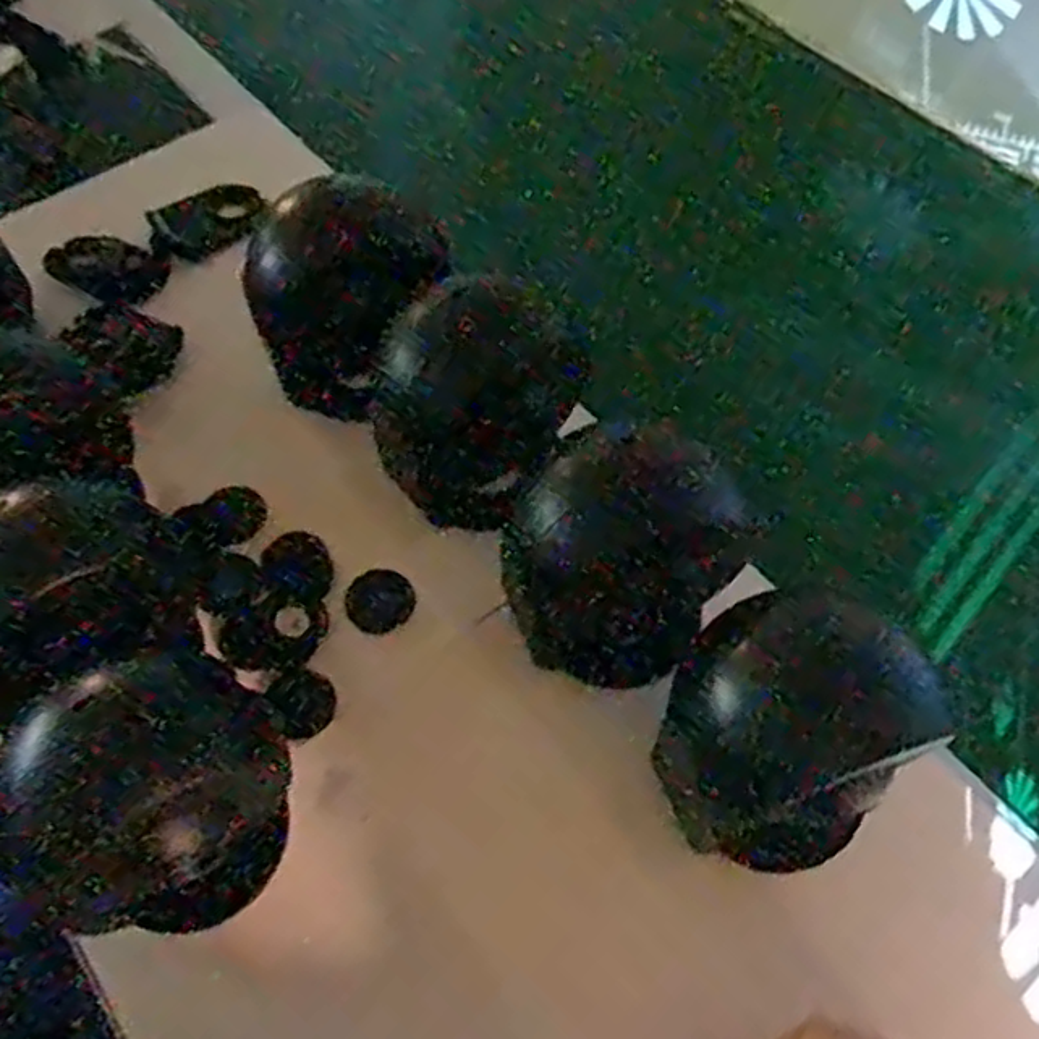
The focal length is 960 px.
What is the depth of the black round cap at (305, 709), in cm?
50.7
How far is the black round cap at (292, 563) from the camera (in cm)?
54.6
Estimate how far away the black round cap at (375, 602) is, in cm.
53.7
